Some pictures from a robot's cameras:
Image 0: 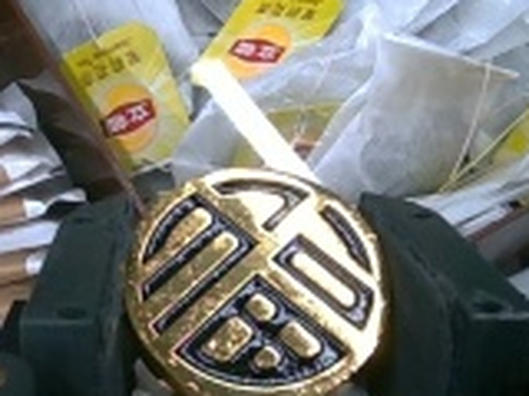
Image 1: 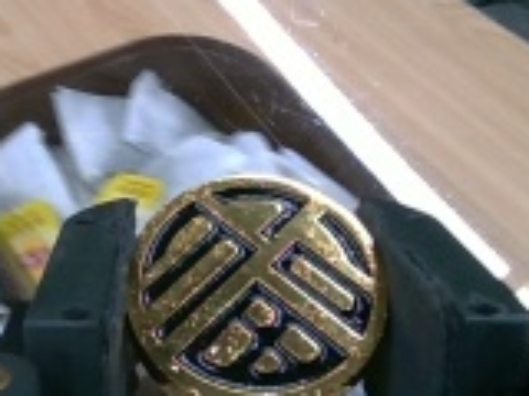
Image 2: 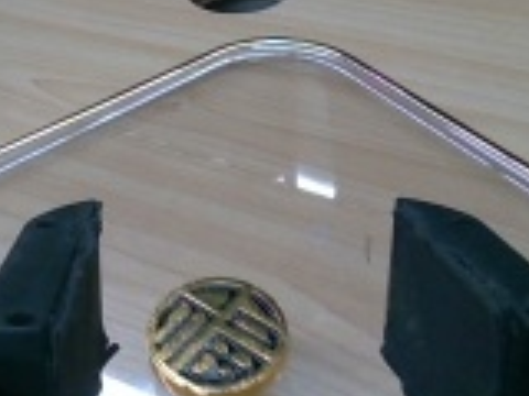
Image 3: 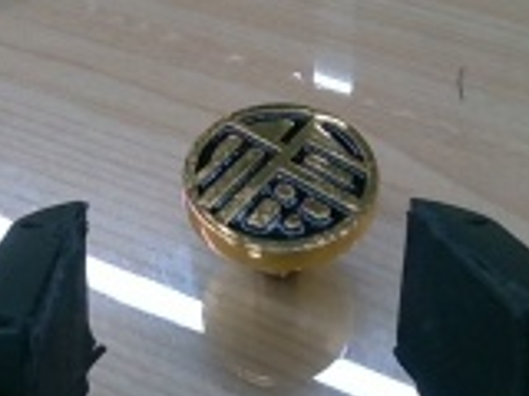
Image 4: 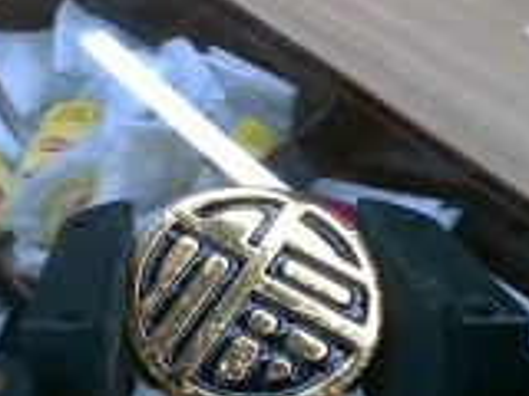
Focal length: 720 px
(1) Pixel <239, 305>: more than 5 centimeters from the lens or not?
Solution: Yes.
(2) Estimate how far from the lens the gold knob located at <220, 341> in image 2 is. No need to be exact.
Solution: Around 16 centimeters.
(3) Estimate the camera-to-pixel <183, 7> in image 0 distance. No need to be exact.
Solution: Around 18 centimeters.
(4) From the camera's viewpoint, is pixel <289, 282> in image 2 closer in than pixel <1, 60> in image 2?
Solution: Yes.
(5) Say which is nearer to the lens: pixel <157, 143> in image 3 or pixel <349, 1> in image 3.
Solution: Pixel <157, 143> in image 3.
